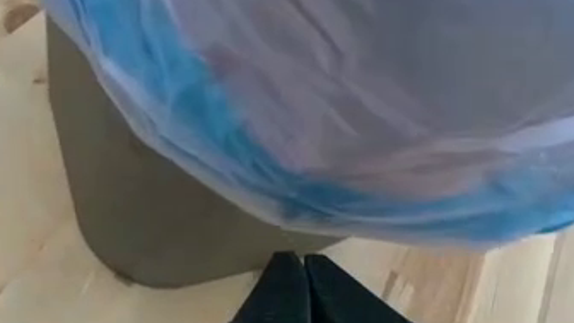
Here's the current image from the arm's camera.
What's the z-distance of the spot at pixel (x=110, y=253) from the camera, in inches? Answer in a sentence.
Along the camera's viewing axis, the spot at pixel (x=110, y=253) is 9.8 inches out.
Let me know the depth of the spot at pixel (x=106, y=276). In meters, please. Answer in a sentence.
In camera coordinates, the spot at pixel (x=106, y=276) has a depth of 0.255 meters.
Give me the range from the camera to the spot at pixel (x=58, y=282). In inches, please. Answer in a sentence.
Relative to the camera, the spot at pixel (x=58, y=282) sits at a depth of 9.6 inches.
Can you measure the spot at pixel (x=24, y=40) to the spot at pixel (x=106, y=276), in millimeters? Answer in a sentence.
The real-world distance between the spot at pixel (x=24, y=40) and the spot at pixel (x=106, y=276) is approximately 137 millimeters.
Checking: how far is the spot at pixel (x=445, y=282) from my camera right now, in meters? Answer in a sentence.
The spot at pixel (x=445, y=282) appears at a camera distance of 0.345 meters.
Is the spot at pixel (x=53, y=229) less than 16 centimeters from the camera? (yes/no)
no
